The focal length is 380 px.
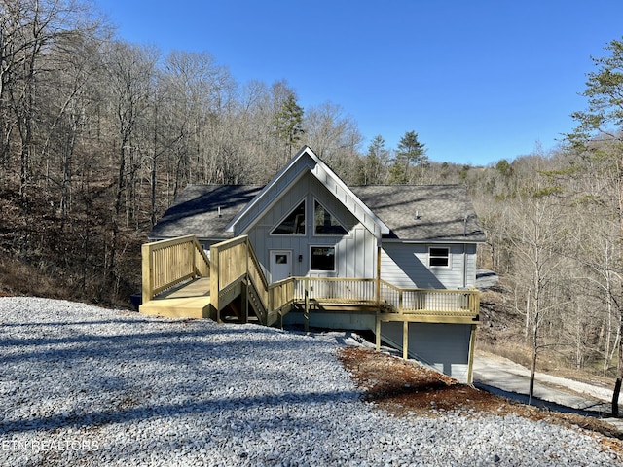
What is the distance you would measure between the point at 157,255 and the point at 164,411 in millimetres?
4591

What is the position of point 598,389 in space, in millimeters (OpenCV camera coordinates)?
(12861, 7009, 17109)

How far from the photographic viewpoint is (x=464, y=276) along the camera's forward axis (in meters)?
13.7

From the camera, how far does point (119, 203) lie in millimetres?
19766

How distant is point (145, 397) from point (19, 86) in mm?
21786

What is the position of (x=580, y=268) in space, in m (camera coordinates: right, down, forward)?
(16.84, 2.16, 23.86)

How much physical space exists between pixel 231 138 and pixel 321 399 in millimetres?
33777

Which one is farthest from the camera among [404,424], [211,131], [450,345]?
[211,131]

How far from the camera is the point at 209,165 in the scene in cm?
3506

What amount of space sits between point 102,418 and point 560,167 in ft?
142

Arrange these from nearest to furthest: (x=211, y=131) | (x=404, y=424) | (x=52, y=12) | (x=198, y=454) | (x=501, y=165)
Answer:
(x=198, y=454) < (x=404, y=424) < (x=52, y=12) < (x=211, y=131) < (x=501, y=165)

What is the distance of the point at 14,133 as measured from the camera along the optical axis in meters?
20.5

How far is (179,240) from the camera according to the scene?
30.5 feet

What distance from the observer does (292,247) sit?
14281 mm

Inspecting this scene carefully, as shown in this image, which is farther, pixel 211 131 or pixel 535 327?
pixel 211 131

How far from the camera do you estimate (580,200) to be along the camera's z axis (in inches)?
874

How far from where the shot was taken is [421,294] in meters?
13.0

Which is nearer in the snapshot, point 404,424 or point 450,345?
point 404,424

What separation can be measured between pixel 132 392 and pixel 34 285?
10.2 meters

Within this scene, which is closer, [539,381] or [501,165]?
[539,381]

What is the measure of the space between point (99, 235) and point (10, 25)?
30.1 feet

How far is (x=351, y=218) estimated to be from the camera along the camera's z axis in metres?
13.9

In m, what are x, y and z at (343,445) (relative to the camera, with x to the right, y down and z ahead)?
(0.30, 2.03, 3.66)
